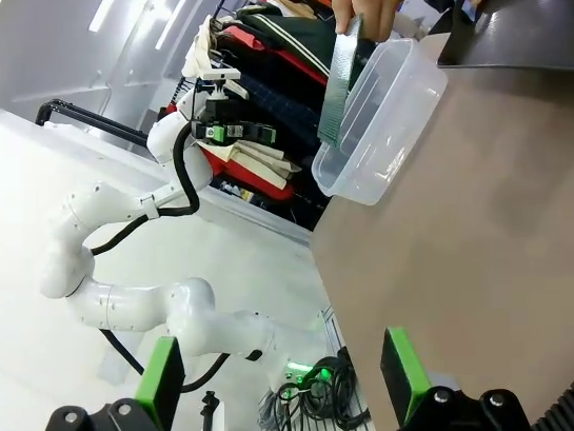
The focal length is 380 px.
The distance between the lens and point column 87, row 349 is 2.10 m.
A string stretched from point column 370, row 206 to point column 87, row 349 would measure 2.16 m.
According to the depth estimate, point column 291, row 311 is 2.08 m from the camera.
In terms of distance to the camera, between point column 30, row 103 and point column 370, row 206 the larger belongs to point column 30, row 103.
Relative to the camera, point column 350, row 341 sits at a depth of 0.59 m.
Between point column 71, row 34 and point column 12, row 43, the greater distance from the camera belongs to point column 71, row 34.
